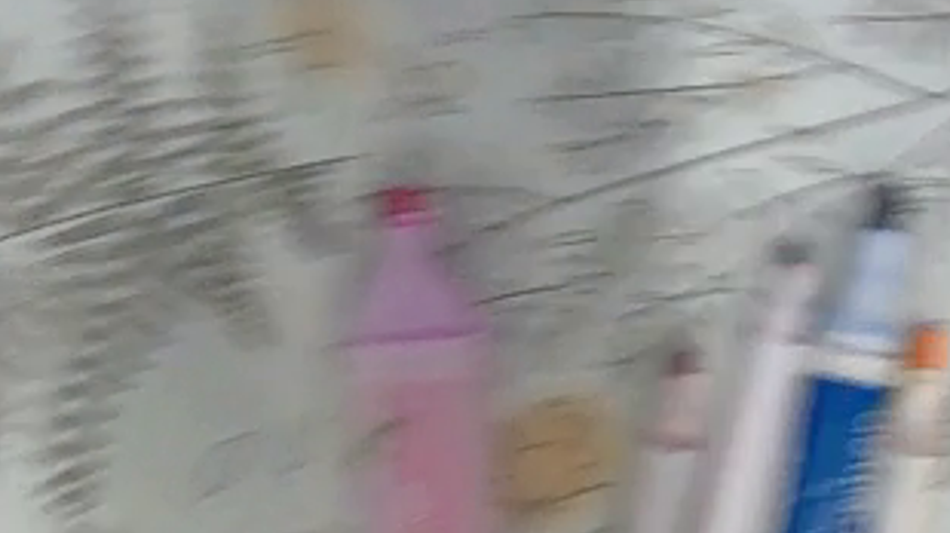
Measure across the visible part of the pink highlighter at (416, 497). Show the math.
True size ≈ 1.9 cm
Opposite edges: (372, 500), (488, 494)
Apparent size = √((488 − 372)² + (500 − 494)²) = 116 px
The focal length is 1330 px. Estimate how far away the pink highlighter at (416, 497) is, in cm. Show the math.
Depth = focal length × true size / apparent size = 1330 × 1.9 / 116 = 21.8 cm
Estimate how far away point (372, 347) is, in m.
0.212
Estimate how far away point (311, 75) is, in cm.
21.8
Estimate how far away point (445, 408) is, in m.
0.211
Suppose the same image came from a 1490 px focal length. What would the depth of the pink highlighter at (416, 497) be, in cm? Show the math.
Depth = focal length × true size / apparent size = 1490 × 1.9 / 116 = 24.4 cm
